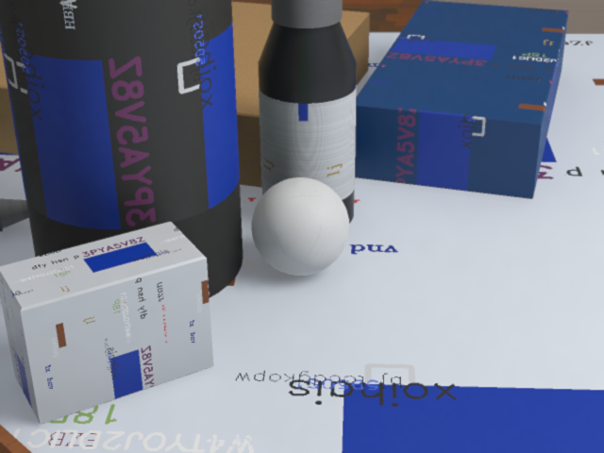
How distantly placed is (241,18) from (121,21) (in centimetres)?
28.1

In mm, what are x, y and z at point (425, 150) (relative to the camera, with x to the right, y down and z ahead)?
(60, -37, 488)

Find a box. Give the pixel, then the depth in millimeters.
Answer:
[107,319], 337 millimeters

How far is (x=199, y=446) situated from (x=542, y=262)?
0.588 ft

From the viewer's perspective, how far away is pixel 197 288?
0.350m

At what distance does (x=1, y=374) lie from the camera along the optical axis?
1.205 ft

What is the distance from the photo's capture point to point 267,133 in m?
0.441

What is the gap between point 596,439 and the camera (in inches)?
13.08

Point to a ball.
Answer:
[300,226]

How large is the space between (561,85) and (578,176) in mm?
128

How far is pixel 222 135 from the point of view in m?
0.388

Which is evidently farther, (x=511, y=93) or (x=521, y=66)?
(x=521, y=66)

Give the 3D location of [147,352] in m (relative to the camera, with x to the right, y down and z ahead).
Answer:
(-0.054, 0.044, 0.351)

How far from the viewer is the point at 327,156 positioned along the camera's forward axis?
0.438 meters

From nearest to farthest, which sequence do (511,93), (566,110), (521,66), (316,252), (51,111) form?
(51,111) < (316,252) < (511,93) < (521,66) < (566,110)

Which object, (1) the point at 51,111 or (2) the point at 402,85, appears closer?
(1) the point at 51,111

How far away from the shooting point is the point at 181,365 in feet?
1.185

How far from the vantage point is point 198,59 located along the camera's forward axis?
1.192 feet

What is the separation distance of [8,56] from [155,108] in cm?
5.8
